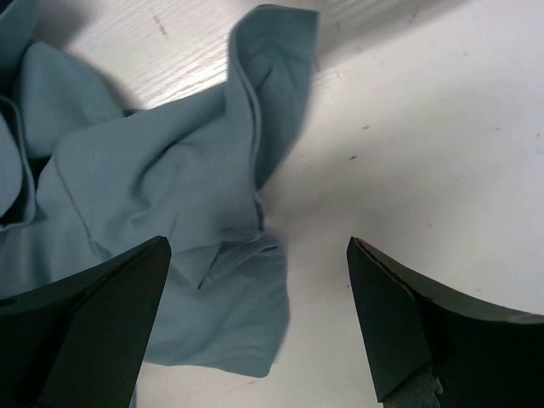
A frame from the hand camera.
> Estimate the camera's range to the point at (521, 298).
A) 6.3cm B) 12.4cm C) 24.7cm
C
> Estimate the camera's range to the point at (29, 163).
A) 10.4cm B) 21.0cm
B
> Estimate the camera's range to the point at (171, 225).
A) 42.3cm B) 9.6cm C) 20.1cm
C
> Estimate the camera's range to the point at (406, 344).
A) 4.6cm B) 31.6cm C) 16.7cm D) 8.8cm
D
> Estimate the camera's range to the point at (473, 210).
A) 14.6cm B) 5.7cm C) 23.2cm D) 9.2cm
C
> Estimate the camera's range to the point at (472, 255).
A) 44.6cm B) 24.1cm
B
